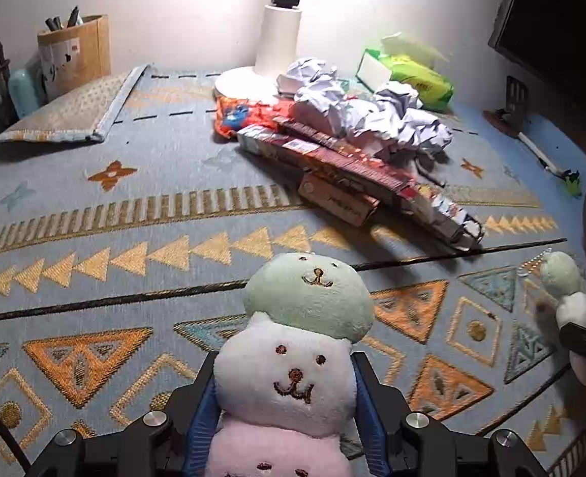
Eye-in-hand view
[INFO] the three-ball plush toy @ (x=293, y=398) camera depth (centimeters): 8.5
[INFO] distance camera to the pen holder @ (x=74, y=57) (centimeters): 24.8
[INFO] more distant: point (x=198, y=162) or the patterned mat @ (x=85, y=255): point (x=198, y=162)
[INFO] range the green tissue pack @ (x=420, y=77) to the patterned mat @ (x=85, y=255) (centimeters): 47.4
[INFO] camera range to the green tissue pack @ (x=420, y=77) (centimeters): 40.1
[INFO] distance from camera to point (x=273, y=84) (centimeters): 35.7
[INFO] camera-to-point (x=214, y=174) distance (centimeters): 24.3
